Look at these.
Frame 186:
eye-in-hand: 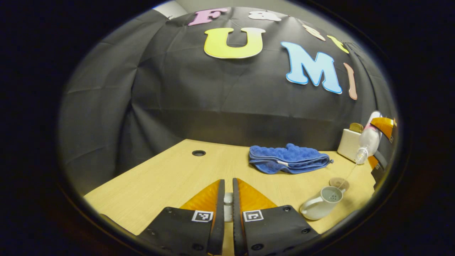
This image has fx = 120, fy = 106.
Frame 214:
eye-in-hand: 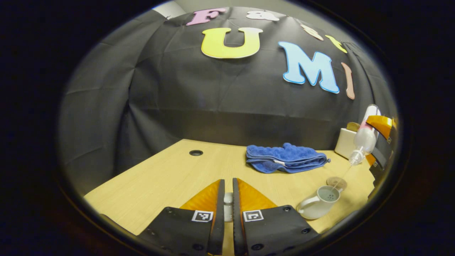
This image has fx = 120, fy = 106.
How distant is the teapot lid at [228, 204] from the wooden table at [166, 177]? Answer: approximately 262 mm
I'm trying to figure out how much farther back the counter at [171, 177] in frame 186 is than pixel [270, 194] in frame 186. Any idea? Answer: approximately 38 mm
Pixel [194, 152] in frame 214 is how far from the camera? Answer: approximately 474 mm
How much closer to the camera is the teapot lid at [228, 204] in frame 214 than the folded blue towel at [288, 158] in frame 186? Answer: 293 mm
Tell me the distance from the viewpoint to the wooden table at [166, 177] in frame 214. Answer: approximately 266 mm
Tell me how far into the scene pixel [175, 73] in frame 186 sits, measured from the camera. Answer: approximately 475 mm
